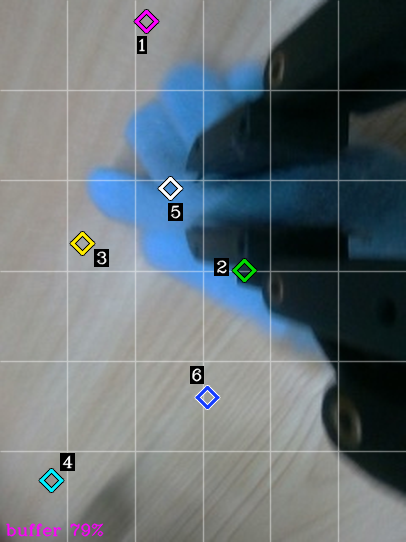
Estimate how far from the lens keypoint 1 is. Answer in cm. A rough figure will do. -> 12 cm
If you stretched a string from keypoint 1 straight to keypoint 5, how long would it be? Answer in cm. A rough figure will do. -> 7 cm
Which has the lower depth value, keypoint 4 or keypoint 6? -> keypoint 6
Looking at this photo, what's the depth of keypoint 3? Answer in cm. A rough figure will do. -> 16 cm
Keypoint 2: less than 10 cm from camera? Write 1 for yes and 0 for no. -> 1
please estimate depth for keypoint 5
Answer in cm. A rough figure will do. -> 11 cm
